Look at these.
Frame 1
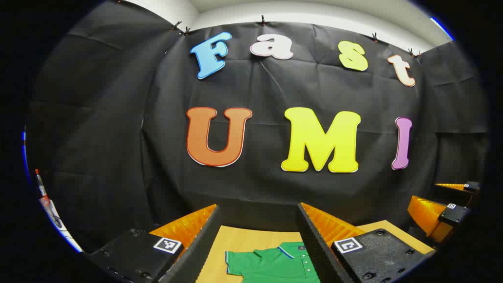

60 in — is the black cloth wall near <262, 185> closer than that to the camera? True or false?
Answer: True.
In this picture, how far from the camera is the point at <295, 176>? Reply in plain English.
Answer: The point at <295, 176> sits about 23.1 in away.
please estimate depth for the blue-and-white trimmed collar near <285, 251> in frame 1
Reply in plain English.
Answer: Roughly 16.3 in.
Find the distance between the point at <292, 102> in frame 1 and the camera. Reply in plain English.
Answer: Somewhere near 24.0 in.
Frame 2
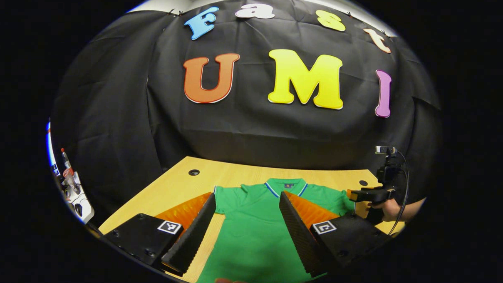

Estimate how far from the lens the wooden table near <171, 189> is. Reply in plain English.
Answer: 16.5 in.
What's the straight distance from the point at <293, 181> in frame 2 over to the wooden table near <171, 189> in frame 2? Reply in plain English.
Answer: About 19.3 in.
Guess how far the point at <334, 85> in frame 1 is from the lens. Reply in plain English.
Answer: That's 23.2 in.
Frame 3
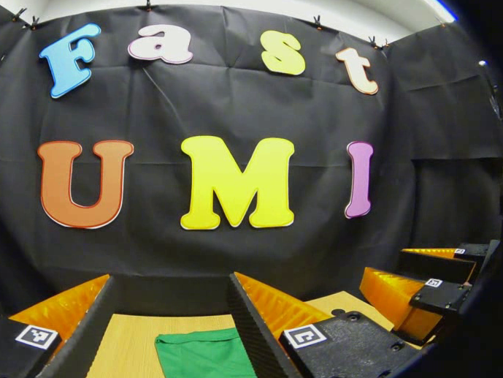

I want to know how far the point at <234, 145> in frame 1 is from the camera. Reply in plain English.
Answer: The depth is 25.0 in.
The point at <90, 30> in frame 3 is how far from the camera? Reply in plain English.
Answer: About 19.7 in from the camera.
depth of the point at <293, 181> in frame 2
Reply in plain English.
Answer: Close to 19.7 in.
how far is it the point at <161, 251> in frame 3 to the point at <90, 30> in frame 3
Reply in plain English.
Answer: They're about 35.8 in apart.
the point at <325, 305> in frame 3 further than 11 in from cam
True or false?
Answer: True.
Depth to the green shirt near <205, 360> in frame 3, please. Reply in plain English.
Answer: It's 16.2 in away.
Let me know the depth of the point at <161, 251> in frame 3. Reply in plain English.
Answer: That's 23.0 in.
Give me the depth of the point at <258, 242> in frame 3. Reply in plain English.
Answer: I'd estimate 26.5 in.
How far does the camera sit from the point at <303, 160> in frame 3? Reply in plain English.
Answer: Its depth is about 28.7 in.
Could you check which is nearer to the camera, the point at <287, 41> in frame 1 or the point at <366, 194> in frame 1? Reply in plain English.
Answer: Looks like the point at <366, 194> in frame 1.
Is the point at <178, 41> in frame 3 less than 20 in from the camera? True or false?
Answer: False.
